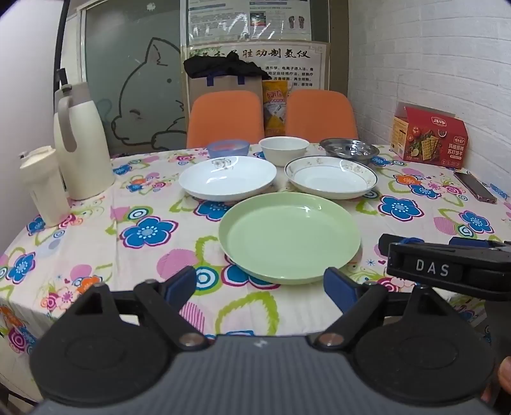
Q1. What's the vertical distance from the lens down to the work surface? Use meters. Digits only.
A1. 0.191

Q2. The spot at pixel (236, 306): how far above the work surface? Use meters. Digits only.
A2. 0.000

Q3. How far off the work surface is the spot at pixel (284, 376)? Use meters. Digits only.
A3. 0.134

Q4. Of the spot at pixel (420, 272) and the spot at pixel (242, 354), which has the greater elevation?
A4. spot at pixel (242, 354)

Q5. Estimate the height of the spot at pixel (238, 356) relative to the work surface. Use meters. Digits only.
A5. 0.133

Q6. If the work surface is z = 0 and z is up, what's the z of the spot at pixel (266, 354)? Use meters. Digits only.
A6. 0.132

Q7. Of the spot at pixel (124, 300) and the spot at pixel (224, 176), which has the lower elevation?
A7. spot at pixel (224, 176)

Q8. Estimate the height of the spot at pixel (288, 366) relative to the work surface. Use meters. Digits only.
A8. 0.133

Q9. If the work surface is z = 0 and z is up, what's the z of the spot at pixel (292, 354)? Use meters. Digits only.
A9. 0.132

